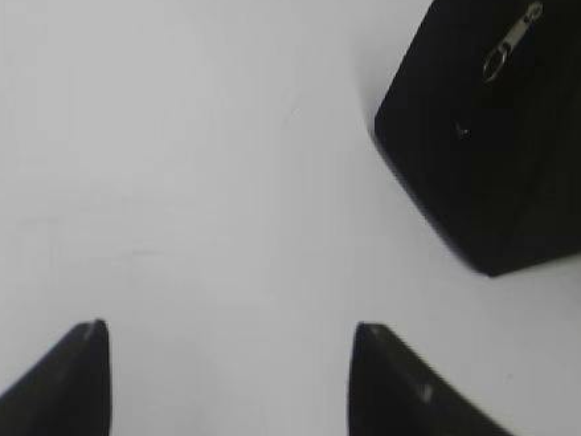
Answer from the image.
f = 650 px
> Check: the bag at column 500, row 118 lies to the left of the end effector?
no
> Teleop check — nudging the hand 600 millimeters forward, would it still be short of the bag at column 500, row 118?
no
